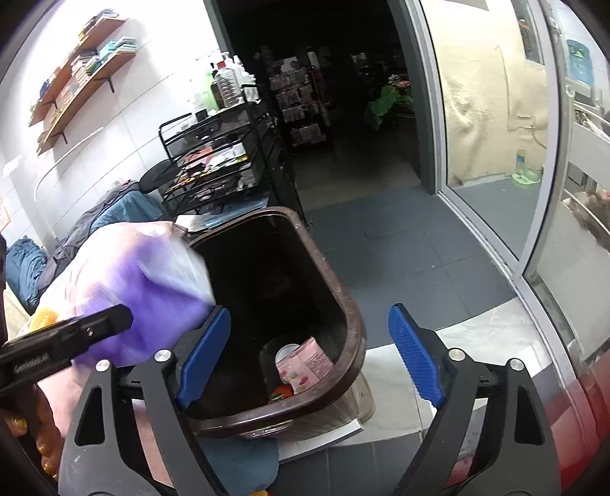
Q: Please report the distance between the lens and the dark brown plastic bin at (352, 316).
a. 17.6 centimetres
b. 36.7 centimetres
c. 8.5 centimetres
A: a.
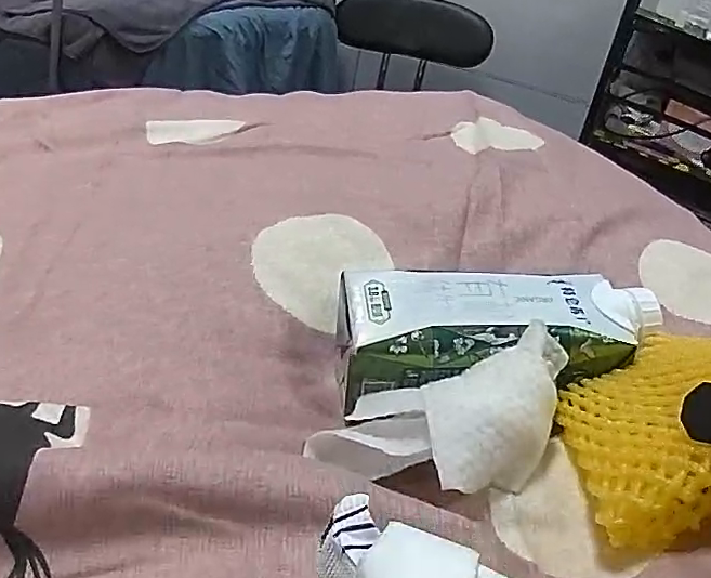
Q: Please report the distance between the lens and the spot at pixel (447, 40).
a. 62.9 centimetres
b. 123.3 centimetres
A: b.
